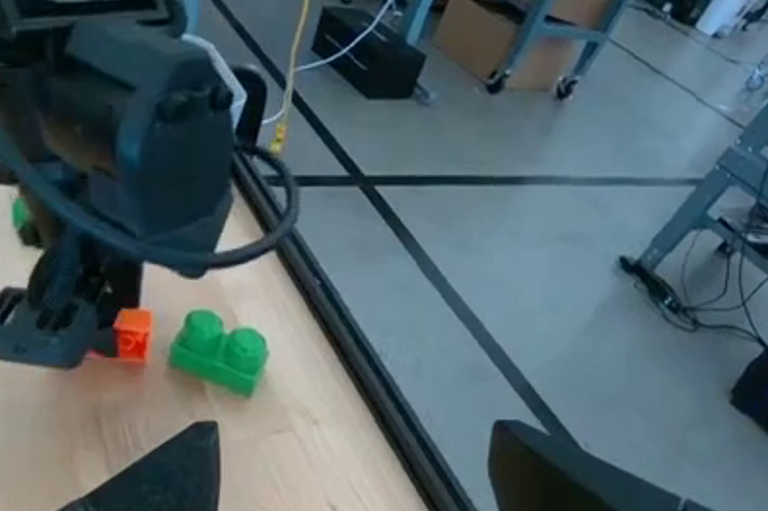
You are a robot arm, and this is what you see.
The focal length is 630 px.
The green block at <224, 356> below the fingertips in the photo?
No.
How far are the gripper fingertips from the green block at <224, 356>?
The gap from the gripper tips to the green block at <224, 356> is around 32.4 cm.
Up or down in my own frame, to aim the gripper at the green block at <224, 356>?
In gripper coordinates, pointing straight at the green block at <224, 356> requires the gripper to move down.
